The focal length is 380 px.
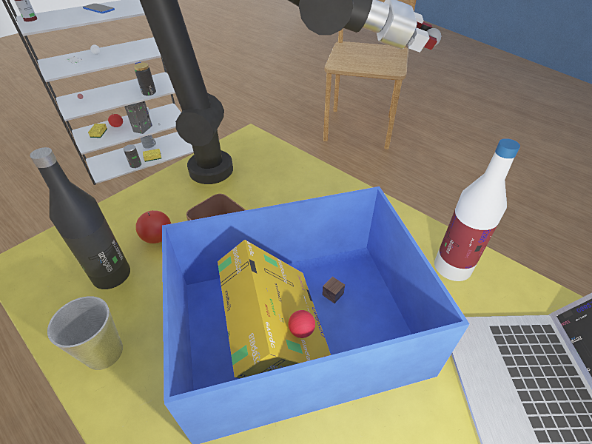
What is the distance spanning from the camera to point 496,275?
2.533 ft

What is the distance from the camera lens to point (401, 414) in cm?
58.5

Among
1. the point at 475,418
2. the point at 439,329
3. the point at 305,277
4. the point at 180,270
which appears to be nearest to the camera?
the point at 439,329

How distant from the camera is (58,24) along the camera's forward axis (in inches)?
62.86

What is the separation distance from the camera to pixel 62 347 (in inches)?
21.79

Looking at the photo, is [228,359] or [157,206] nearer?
[228,359]

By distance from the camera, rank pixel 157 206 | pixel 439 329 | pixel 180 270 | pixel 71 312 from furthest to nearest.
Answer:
pixel 157 206 → pixel 180 270 → pixel 71 312 → pixel 439 329

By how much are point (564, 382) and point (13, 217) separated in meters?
2.273

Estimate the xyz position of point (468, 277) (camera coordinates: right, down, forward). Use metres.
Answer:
(0.349, 0.112, 0.762)

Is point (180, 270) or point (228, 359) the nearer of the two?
point (228, 359)

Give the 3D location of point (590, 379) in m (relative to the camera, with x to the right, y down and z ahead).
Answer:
(0.473, 0.254, 0.603)

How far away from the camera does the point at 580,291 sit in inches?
61.22

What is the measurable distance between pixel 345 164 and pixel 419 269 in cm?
163.3

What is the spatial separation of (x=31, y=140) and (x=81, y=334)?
2300 mm

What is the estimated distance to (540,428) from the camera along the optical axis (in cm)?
55.9

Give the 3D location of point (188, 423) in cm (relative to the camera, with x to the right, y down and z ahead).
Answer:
(-14.2, 26.6, 49.5)

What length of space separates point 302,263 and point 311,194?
8.82 inches

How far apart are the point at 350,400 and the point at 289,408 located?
10.6cm

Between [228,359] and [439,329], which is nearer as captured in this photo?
[439,329]

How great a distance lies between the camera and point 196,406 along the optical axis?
46.5 cm

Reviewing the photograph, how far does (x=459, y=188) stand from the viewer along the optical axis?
2025 millimetres

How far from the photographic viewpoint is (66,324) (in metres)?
0.612

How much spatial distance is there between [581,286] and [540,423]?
1307 mm
